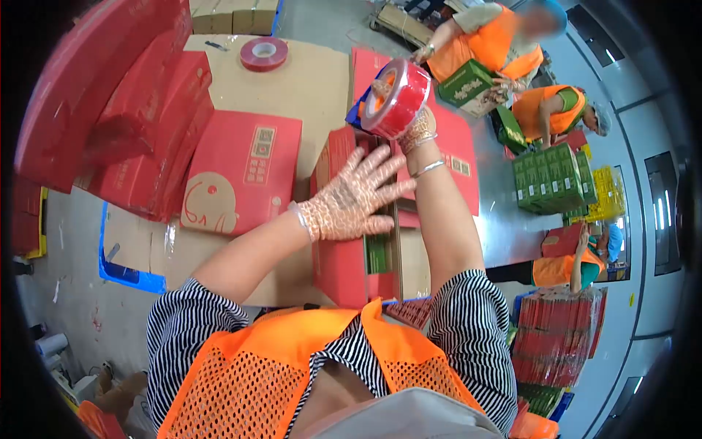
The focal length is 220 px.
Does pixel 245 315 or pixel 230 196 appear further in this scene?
pixel 230 196

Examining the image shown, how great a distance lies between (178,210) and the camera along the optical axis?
0.419 metres

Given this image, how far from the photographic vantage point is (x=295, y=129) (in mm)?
533

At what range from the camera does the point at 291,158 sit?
522mm

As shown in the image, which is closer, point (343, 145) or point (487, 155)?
point (343, 145)

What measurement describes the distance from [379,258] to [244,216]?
0.309 meters

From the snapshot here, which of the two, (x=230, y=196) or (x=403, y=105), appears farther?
(x=230, y=196)

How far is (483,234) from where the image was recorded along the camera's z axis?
2.869 feet

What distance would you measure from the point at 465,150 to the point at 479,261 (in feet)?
1.622

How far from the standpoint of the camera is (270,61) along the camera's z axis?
615 mm

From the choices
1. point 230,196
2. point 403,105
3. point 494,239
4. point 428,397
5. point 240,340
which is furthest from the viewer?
point 494,239

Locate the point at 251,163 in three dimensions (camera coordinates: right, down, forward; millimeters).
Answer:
(-241, -122, 483)

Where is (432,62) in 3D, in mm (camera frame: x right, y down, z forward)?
(404, -780, 894)

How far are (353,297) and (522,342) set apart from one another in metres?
2.983

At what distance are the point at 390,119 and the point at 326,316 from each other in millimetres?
273

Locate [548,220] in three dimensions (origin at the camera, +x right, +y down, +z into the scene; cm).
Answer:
(163.2, 4.3, 133.0)

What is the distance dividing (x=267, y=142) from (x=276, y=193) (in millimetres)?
135

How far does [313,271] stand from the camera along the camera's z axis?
1.955 ft

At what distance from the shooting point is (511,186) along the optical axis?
1.147 metres

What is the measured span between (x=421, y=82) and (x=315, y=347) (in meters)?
0.355

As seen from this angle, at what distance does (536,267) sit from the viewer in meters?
1.169

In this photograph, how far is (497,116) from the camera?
106.5 cm

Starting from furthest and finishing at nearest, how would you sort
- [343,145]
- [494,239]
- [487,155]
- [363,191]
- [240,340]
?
[487,155] > [494,239] > [343,145] > [363,191] > [240,340]
